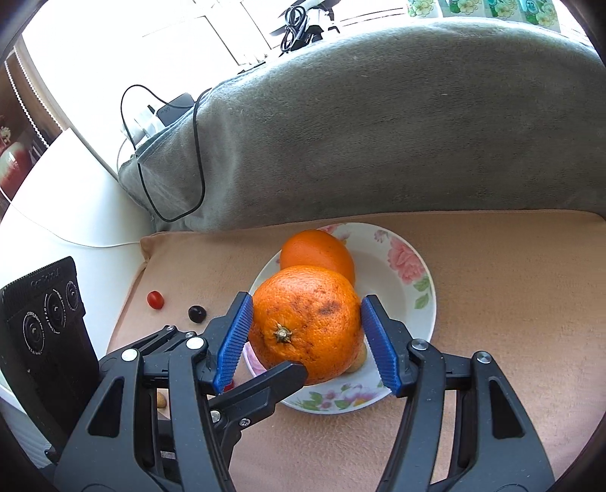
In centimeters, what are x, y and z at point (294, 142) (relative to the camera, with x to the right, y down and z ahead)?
(-0.8, -7.9, 18.0)

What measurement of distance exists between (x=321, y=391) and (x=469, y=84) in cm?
24.6

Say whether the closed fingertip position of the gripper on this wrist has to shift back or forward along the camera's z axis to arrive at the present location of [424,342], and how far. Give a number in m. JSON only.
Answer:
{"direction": "back", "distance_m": 0.055}

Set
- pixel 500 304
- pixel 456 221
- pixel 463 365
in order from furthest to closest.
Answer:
1. pixel 456 221
2. pixel 500 304
3. pixel 463 365

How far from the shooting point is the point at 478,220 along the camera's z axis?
7.18 inches

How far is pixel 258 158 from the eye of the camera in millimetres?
200

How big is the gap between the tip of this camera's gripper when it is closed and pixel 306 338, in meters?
0.025

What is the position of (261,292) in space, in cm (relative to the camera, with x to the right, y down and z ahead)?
(-2.4, 3.0, 12.9)

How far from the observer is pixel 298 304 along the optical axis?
114 millimetres

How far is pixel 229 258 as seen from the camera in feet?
1.087

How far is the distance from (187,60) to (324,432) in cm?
97.2

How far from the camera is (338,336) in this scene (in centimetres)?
10.8

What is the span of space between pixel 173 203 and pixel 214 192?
123 millimetres

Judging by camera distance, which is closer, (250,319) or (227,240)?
(250,319)

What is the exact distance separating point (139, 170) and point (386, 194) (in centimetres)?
34.2

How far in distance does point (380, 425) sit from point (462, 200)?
0.212 metres

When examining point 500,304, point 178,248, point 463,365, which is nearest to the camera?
point 463,365

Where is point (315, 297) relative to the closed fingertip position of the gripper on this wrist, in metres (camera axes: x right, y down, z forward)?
(0.004, -0.007, -0.014)

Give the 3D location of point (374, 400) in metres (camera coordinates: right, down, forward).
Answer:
(0.047, 0.110, 0.126)

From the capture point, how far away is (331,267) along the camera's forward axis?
0.181 m

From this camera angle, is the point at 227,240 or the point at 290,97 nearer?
the point at 290,97

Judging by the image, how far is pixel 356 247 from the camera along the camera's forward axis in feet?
0.730

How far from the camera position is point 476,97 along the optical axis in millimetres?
101

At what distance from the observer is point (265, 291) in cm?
12.7

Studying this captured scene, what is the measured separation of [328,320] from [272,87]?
165 millimetres

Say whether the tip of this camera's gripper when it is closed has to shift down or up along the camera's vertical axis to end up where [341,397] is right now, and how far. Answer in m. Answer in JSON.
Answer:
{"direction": "down", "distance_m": 0.081}

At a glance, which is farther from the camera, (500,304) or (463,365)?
(500,304)
